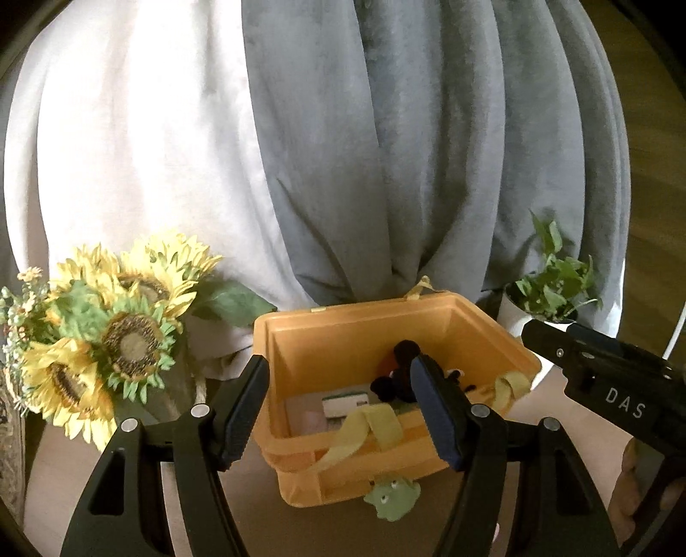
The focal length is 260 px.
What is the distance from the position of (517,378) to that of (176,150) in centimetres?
42.5

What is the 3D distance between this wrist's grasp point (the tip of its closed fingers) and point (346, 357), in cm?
22.5

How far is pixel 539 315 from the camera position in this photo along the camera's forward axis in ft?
0.911

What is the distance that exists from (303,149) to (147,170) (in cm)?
20.4

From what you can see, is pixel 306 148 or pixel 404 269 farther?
pixel 404 269

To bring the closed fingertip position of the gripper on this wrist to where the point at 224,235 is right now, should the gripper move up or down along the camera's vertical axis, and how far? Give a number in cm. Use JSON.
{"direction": "up", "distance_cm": 10.1}

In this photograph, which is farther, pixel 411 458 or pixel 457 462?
pixel 411 458

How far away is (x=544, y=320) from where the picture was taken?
0.274 meters

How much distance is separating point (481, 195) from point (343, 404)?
1.017ft

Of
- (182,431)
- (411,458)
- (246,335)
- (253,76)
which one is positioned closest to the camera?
(182,431)

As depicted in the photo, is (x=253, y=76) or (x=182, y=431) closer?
(x=182, y=431)

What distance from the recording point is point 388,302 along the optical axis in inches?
13.57

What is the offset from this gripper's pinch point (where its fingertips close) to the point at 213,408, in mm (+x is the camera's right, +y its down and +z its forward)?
(-42, 5, -56)

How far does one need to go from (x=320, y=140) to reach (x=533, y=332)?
0.904ft

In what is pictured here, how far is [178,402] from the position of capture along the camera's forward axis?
0.209 meters

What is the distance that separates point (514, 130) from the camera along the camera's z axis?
29.9 cm

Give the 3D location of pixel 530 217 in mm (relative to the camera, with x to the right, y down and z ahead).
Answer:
(321, -124, 344)

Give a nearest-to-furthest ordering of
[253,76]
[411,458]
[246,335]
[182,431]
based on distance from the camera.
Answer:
[182,431]
[411,458]
[253,76]
[246,335]

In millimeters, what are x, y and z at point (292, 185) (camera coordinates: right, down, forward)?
(-63, -142, 329)

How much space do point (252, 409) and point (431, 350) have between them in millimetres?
350

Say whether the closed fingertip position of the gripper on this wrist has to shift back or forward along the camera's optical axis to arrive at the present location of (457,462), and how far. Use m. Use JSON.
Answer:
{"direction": "back", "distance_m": 0.069}

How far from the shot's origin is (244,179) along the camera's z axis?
0.299 meters

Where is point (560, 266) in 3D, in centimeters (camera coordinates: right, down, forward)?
(31.6, -3.6, 27.7)

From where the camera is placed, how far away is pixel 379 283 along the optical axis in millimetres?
381

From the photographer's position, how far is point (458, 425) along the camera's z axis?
68 millimetres

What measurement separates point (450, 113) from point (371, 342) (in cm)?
35.0

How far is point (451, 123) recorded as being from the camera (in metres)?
0.295
